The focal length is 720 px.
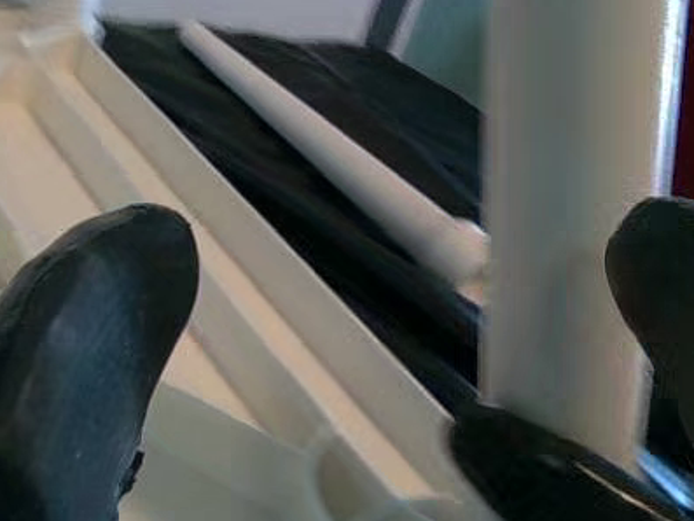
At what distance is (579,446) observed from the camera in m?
0.122

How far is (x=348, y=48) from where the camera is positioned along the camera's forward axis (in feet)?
2.957

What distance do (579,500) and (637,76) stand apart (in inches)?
2.70

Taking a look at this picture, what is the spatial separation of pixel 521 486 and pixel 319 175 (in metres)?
0.445

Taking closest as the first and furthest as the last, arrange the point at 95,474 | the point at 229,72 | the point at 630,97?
the point at 95,474, the point at 630,97, the point at 229,72

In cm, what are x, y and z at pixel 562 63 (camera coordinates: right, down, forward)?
(3.4, -3.1, 11.0)

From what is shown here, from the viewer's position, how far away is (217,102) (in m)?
0.635

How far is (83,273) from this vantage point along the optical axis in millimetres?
72

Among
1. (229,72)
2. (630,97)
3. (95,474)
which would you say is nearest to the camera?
(95,474)

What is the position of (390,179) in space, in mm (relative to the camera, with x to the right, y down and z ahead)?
(31, -56, 491)

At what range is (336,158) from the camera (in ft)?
1.715

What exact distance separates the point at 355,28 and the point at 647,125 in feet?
2.687

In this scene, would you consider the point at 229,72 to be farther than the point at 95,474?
Yes

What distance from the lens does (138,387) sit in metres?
0.081

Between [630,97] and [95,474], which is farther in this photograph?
[630,97]

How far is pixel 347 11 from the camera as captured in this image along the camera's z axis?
86.4cm

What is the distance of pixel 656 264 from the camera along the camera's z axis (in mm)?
91

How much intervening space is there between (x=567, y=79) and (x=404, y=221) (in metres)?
0.346

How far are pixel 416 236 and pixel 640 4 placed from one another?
0.337 meters

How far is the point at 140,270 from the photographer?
83mm

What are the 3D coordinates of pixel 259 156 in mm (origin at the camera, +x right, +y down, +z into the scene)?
(-66, -79, 538)

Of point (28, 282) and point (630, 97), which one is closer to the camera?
point (28, 282)

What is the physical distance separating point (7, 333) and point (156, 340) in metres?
0.023
